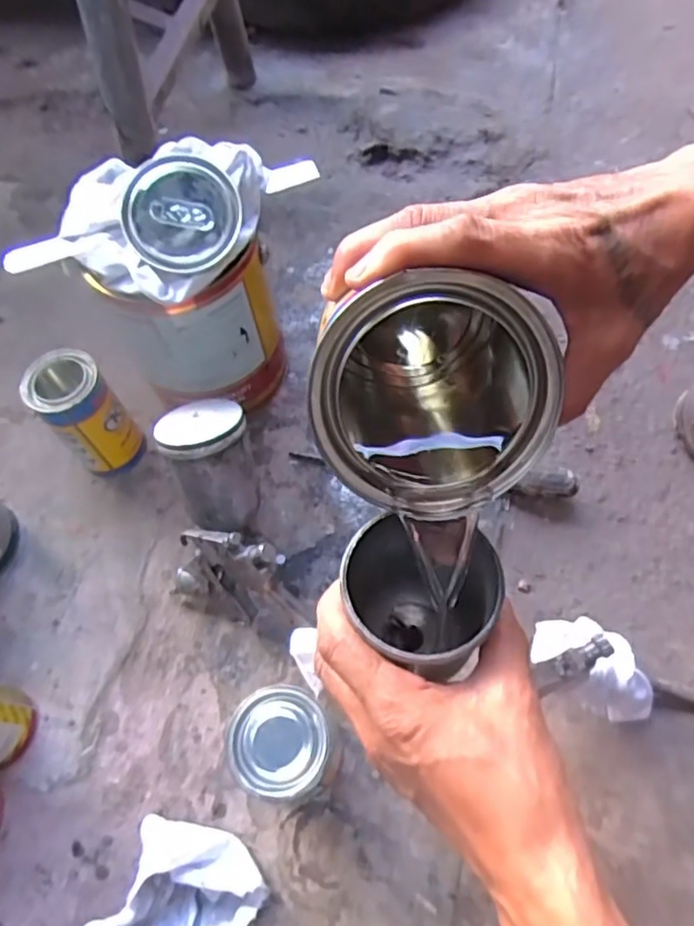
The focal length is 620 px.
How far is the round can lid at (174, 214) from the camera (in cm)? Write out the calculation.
Opposite edges: (121, 214), (242, 214)
True size ~ 10.1 cm
Size in pixels = 242 - 121 = 121 px
Distance from the camera = focal length * true size / size in pixels = 620 * 10.1 / 121 = 51.8 cm
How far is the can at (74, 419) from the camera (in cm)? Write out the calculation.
Opposite edges: (37, 359), (137, 461)
True size ~ 15.0 cm
Size in pixels = sqrt((137 - 37)**2 + (461 - 359)**2) = 143 px
Distance from the camera = focal length * true size / size in pixels = 620 * 15.0 / 143 = 65.0 cm
